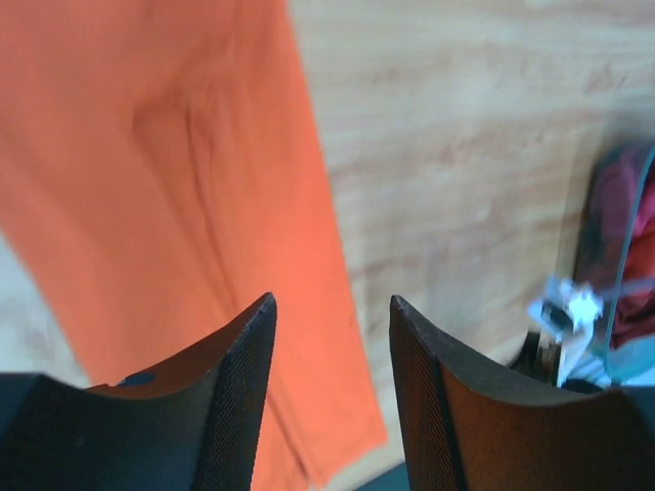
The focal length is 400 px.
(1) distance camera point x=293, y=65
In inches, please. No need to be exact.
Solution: 12 in
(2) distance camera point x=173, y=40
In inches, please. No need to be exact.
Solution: 10 in
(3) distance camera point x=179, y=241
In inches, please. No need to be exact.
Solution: 12 in
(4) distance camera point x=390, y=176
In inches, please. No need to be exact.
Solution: 15 in
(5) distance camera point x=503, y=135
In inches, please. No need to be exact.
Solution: 17 in
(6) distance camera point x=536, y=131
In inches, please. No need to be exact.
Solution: 18 in
